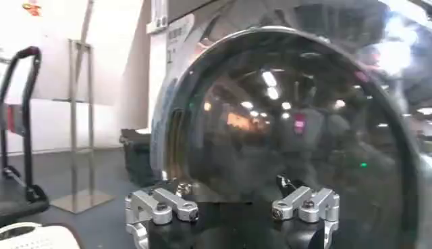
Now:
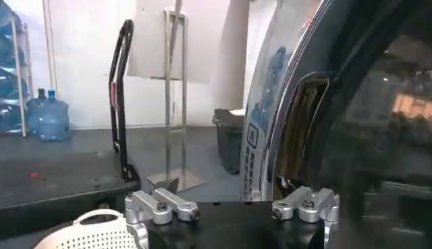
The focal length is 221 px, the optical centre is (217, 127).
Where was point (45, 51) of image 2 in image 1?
out of view
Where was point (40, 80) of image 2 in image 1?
out of view
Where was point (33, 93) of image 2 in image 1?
out of view
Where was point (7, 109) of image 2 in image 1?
out of view
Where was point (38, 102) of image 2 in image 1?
out of view
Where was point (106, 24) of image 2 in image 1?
out of view
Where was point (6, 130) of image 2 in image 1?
out of view
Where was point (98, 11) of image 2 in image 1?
out of view
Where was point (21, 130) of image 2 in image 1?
out of view
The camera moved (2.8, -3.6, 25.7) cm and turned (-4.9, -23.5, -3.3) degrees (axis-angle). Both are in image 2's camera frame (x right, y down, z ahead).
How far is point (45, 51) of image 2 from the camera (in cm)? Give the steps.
Match in image 1: out of view, so can't triangulate
Estimated depth ≈ 254.1 cm
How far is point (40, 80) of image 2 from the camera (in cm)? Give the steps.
Match in image 1: out of view, so can't triangulate
Estimated depth ≈ 255.4 cm
